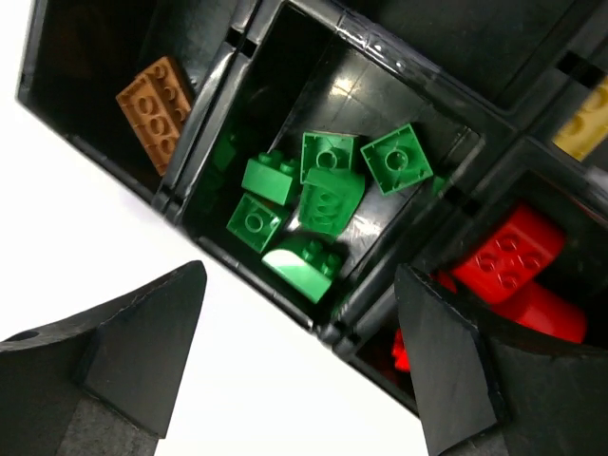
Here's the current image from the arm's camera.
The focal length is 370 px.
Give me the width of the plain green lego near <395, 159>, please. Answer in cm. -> 3.0 cm.
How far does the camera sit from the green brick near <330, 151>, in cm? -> 22.1 cm.
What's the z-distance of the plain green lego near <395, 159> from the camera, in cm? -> 21.9 cm.
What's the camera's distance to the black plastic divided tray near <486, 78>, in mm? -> 207 mm.
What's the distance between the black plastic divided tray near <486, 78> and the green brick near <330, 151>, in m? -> 0.096 m.
